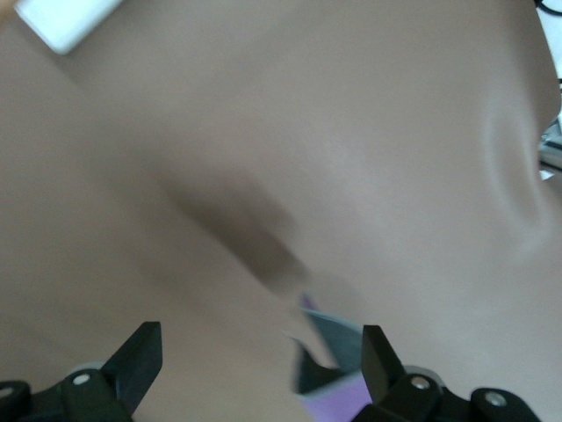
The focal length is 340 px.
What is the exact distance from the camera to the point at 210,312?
0.528 metres

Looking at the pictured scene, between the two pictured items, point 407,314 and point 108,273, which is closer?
point 108,273

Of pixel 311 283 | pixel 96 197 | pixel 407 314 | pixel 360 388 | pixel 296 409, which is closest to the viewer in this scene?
pixel 360 388

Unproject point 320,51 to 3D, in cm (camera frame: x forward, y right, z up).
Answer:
(39.3, 4.2, 19.0)

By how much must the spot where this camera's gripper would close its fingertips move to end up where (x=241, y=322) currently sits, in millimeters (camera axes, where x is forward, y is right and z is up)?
(381, -58, -110)

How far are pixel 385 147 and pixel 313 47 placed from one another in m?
0.159

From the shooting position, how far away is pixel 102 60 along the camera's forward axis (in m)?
0.366

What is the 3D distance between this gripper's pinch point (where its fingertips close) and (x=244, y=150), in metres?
0.305

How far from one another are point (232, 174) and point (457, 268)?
0.394m

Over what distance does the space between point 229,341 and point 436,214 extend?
15.08 inches

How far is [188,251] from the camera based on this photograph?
0.480 m

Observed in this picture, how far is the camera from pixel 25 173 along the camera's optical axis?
0.404m

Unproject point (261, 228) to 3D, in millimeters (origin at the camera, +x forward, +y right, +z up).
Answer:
(480, -32, -19)

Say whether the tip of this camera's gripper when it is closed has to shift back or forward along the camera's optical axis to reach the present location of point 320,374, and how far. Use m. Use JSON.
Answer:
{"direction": "forward", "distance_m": 0.205}

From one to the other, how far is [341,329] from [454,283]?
0.974ft

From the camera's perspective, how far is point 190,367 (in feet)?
1.865

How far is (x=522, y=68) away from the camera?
432 millimetres

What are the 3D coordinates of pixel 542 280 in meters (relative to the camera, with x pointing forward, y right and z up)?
(0.592, 0.454, -0.116)

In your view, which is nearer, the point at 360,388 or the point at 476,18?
the point at 360,388

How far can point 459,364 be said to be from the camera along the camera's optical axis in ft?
2.143

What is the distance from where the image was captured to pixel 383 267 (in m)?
0.534

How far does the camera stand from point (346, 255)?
1.700ft

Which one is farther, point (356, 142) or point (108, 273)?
point (108, 273)

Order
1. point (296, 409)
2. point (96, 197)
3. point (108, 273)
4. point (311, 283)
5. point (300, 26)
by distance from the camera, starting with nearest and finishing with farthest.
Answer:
point (300, 26) < point (96, 197) < point (108, 273) < point (311, 283) < point (296, 409)

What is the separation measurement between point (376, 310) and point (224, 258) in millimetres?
270

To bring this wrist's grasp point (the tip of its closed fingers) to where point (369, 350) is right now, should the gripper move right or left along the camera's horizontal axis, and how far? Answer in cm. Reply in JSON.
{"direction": "right", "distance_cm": 4.6}

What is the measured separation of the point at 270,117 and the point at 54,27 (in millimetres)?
235
